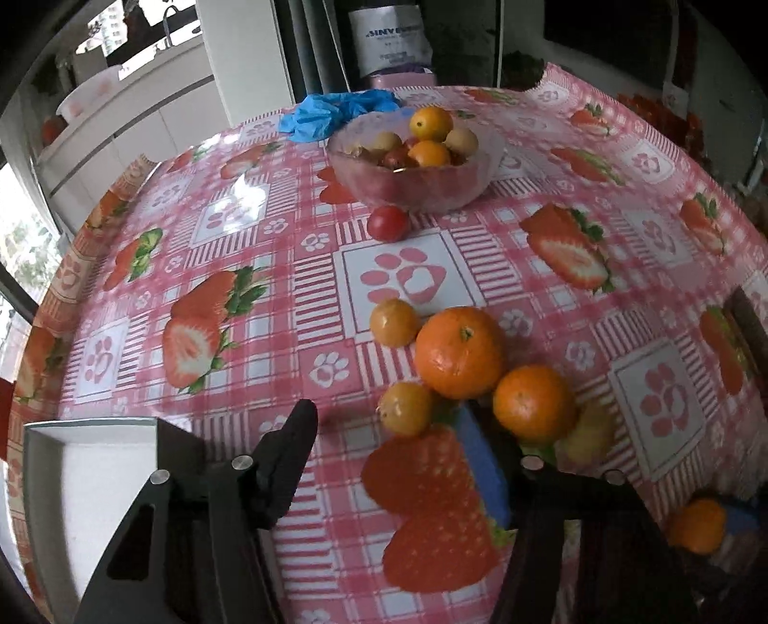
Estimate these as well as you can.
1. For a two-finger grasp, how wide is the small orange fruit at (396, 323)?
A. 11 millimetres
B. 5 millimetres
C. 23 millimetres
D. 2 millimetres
C
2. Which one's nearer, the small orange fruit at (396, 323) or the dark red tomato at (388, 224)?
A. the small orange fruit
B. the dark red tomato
A
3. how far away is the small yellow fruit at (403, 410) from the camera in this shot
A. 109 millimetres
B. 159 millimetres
A
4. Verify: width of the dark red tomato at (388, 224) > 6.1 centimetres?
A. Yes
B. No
B
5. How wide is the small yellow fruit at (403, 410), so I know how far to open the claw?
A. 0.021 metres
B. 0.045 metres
A
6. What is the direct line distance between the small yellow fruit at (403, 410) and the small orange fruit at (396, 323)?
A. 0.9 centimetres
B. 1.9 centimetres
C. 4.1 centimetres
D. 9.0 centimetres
C
